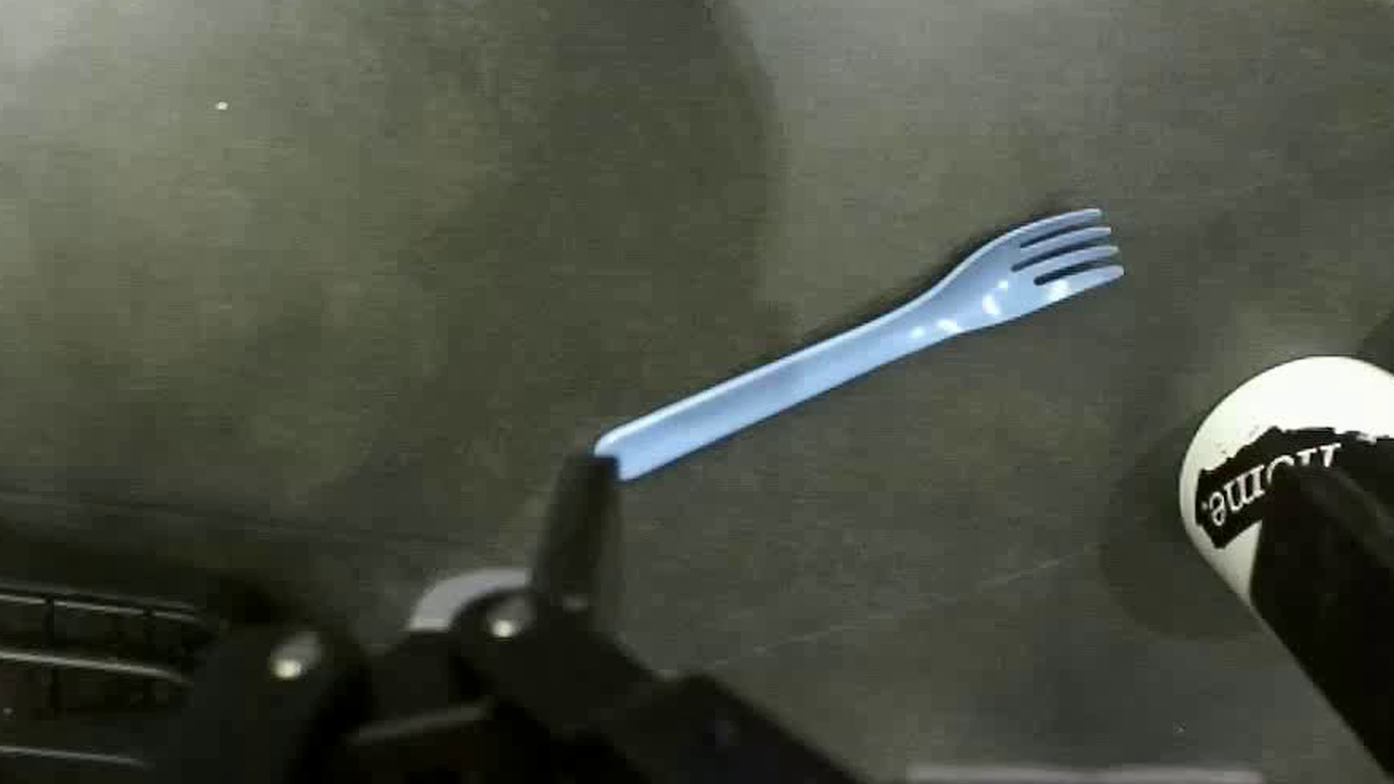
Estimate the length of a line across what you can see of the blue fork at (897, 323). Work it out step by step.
True span ≈ 17.5 cm
Opposite edges: (596, 448), (1108, 236)
Span in pixels = √((1108 − 596)² + (448 − 236)²) = 554 px
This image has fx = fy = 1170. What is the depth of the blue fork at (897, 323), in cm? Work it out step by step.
Distance from the camera = focal length × true span ÷ span in pixels = 1170 × 17.5 ÷ 554 = 37.0 cm
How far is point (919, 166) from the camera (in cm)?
35.4
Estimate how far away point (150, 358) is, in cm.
36.2
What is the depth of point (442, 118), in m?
0.341
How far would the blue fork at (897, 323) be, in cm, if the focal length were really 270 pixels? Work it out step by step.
Distance from the camera = focal length × true span ÷ span in pixels = 270 × 17.5 ÷ 554 = 8.5 cm
